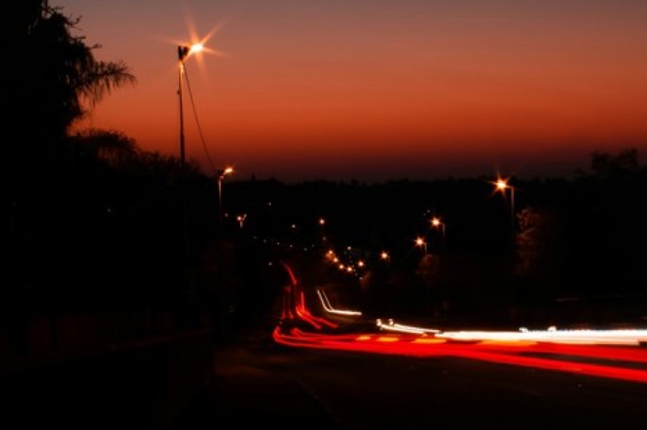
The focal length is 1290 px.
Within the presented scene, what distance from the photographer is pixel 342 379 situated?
126 ft

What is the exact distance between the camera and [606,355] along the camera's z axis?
4264cm

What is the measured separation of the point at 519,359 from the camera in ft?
142

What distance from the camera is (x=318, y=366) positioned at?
47.5 metres

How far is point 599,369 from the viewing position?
35.2 meters

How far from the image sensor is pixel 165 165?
52.6 metres

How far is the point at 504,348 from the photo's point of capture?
52.6 meters

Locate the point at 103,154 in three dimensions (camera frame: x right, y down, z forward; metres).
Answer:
(-6.45, -1.78, 38.28)

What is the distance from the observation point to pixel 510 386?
1230 inches

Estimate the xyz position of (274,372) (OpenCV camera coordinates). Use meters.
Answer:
(-1.68, 5.40, 44.61)

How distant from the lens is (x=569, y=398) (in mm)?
26464

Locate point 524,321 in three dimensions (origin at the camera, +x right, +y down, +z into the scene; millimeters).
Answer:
(12398, 6576, 79322)

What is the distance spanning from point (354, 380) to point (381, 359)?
45.3 ft
